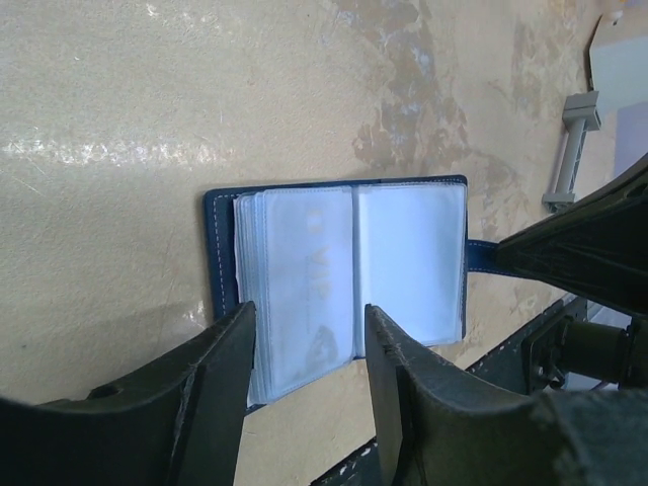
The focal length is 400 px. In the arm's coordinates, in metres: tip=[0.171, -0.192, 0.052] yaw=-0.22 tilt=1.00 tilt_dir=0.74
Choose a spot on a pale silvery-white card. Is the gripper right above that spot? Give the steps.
Pale silvery-white card: at (304, 294)
Where the gripper would land: (262, 298)
Offset right in the image ≈ 0.024 m
Offset up in the image ≈ -0.001 m
Image right, in the arm's axes = (cos(yaw), sin(yaw)) = (cos(-0.22), sin(-0.22)) = (0.976, -0.218)
Image up, in the arm's axes = (-sin(yaw), cos(yaw)) = (0.218, 0.976)
Move = offset right × image right + offset up × image up = 0.024 × (0.976, -0.218) + (-0.001) × (0.218, 0.976) = (0.023, -0.006) m
New position = tip + move = (0.171, -0.192) + (0.023, -0.006) = (0.194, -0.198) m
Length of the move = √(0.023² + (-0.006)²) = 0.024 m
Lined up (within 0.02 m)? 0.024 ≥ 0.02, so no
